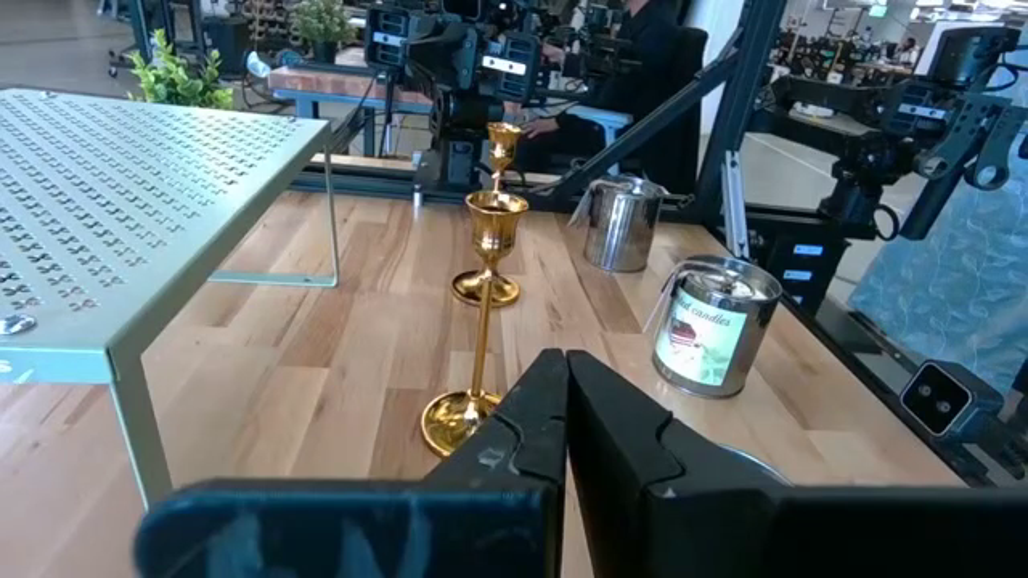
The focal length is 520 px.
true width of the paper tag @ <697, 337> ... 2 inches
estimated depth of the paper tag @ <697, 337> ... 16 inches
